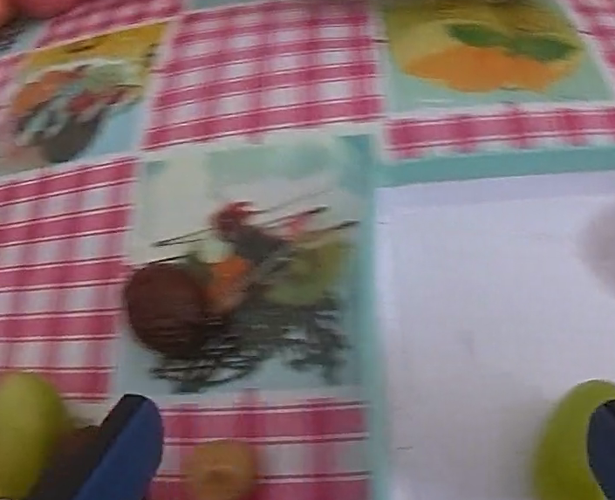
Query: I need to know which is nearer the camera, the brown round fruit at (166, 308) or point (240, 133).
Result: the brown round fruit at (166, 308)
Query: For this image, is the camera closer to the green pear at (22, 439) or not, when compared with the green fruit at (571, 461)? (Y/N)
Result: N
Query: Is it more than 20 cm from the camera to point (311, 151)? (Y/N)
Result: Y
